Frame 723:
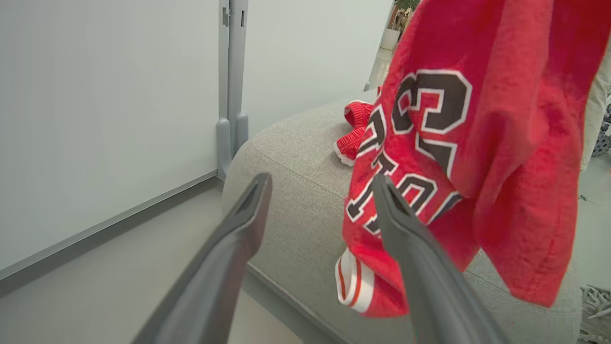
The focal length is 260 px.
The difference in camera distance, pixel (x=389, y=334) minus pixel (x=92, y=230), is -190 millimeters.
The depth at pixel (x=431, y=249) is 69 millimeters.
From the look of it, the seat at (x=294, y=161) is 391 millimeters from the camera.
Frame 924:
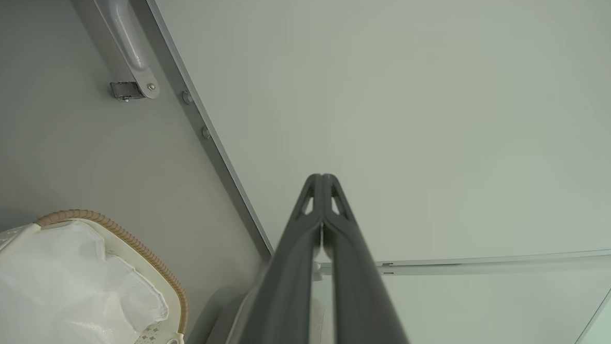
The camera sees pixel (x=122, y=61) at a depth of 529 millimeters.
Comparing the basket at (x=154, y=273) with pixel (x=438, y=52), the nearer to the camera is the basket at (x=154, y=273).
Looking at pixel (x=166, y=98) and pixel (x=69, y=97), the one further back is pixel (x=166, y=98).
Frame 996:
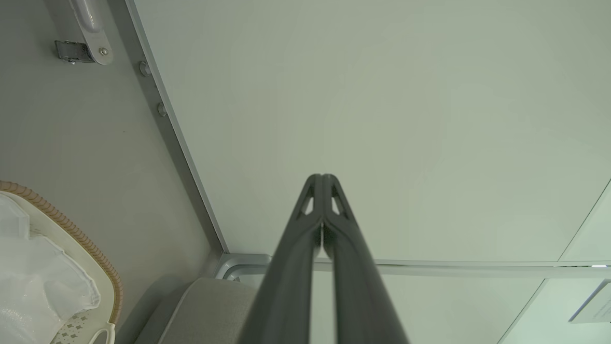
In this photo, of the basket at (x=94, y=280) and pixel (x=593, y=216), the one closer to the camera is the basket at (x=94, y=280).
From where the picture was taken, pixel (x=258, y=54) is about 535 millimeters away.
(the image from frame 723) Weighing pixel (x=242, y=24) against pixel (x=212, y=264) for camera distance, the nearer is pixel (x=212, y=264).
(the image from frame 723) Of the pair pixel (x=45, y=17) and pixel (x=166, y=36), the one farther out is pixel (x=166, y=36).
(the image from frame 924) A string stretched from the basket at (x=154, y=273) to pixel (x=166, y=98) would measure 433 millimeters.
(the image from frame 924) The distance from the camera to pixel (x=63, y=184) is 414 millimeters.
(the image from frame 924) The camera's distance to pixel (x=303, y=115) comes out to 611 millimeters.
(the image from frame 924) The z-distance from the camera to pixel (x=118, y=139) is 513 millimeters.
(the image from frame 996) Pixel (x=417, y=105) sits 541 millimeters from the camera.
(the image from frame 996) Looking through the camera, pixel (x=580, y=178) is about 561 millimeters away.
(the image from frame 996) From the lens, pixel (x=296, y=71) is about 543 millimeters away.
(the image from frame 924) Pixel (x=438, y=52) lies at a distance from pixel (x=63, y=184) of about 711 millimeters.
